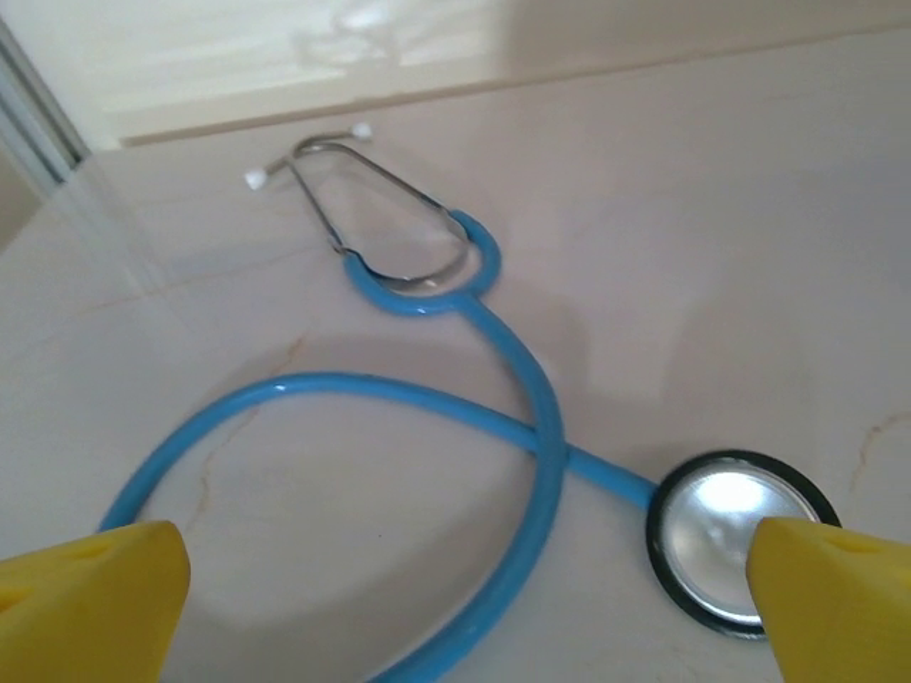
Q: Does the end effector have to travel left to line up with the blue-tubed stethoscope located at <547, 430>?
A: no
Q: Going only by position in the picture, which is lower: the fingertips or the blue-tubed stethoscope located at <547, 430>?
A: the fingertips
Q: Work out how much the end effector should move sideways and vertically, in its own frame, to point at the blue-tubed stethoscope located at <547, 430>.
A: right: 27 millimetres, down: 30 millimetres
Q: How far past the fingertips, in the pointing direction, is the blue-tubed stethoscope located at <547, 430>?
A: 79 millimetres
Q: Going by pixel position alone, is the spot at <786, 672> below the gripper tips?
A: yes
